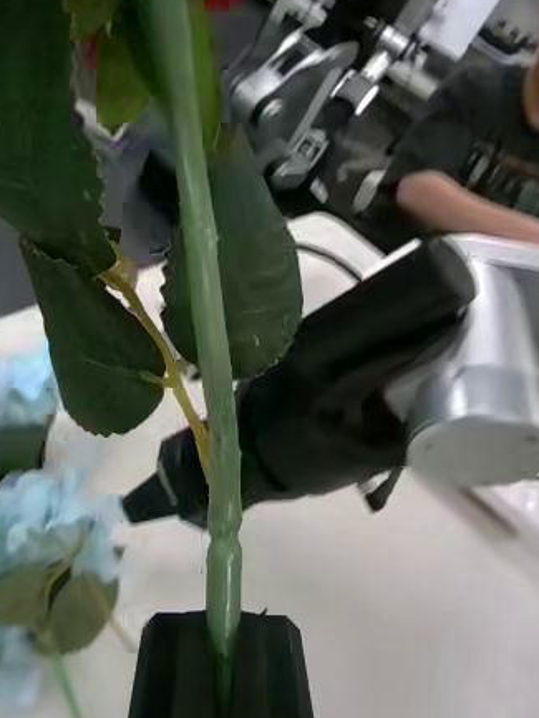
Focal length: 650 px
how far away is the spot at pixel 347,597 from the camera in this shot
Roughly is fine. 60 cm, roughly.
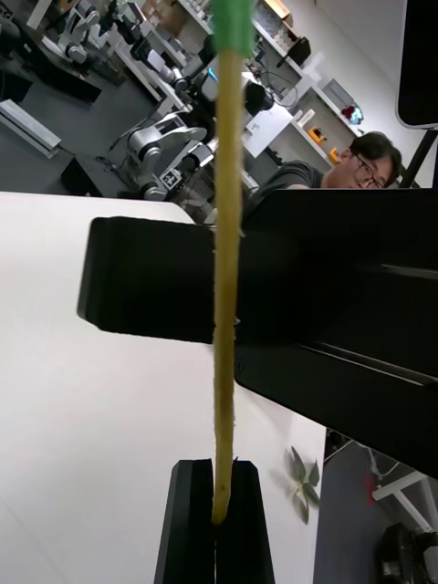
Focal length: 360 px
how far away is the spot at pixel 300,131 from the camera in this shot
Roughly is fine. 543 cm, roughly.
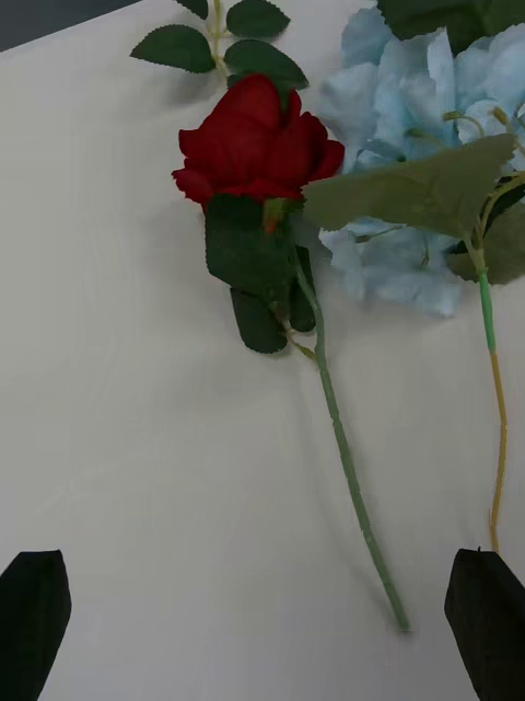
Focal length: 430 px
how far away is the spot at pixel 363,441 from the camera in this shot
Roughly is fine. 26 cm, roughly.
